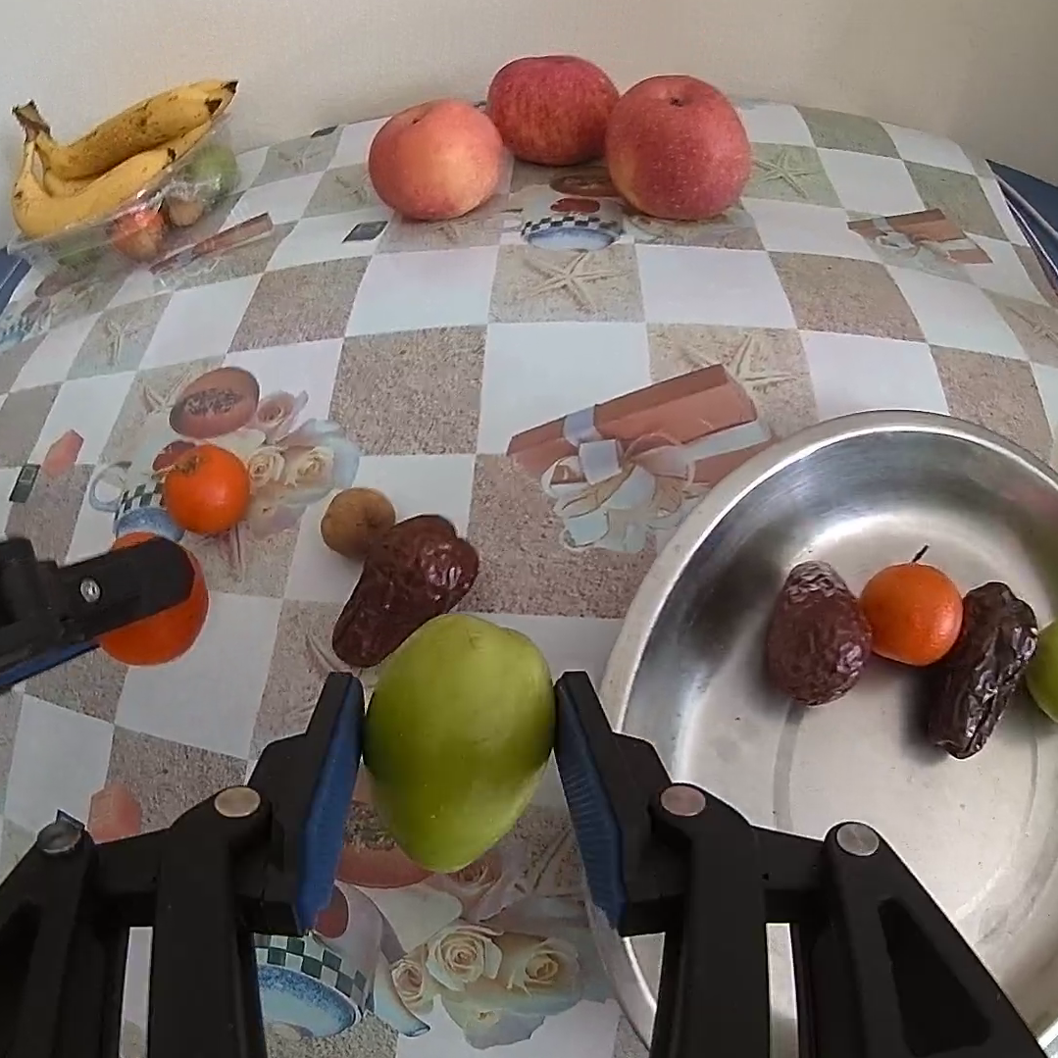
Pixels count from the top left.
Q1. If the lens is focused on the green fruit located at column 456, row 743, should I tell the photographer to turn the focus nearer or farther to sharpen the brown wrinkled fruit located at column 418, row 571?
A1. Farther.

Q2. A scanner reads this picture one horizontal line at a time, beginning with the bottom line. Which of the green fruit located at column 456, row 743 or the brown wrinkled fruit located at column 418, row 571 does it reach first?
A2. The green fruit.

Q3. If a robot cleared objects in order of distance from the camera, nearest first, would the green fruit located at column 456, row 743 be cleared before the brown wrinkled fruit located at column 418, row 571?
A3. Yes.

